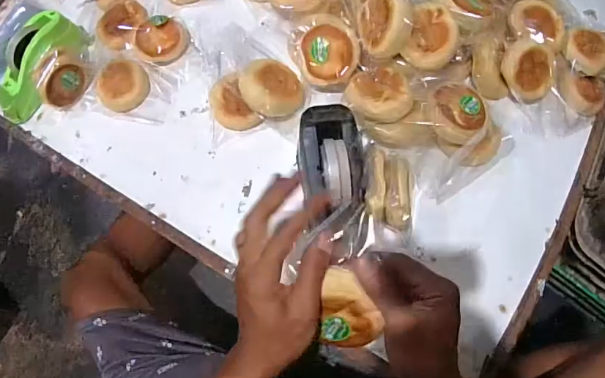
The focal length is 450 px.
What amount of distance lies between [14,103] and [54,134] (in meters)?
0.093

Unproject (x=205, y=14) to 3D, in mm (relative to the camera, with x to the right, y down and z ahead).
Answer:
(-152, -294, 699)

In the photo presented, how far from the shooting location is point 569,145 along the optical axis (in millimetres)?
613

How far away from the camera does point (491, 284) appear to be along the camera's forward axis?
0.573 metres

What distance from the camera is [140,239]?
662 mm

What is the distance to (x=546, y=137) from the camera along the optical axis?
61.9cm

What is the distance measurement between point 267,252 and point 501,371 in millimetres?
397

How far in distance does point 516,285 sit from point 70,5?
0.892 meters

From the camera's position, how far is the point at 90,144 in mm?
668

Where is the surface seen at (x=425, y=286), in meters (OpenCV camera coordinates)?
(0.095, 0.072, 0.332)

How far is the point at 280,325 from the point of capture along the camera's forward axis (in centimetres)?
33.0

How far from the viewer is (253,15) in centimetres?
68.6

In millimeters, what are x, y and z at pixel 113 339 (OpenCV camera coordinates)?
(-251, 194, 534)

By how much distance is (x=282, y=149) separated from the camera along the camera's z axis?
0.640m

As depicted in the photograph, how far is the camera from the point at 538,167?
24.08 inches
